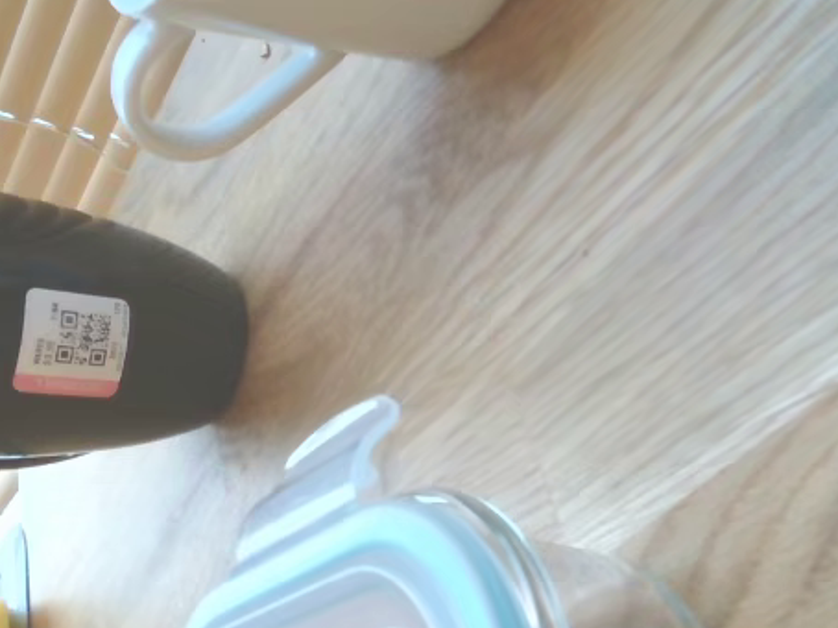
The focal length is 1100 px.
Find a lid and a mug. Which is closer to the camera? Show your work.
Lid: pixel (375, 625), depth ≈ 17.4 cm
Mug: pixel (76, 335), depth ≈ 33.4 cm
Compare the depths: 17.4 < 33.4
Closer to the camera: lid
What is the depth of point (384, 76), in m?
0.321
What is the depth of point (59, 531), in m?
0.534
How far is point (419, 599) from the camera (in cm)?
16.2
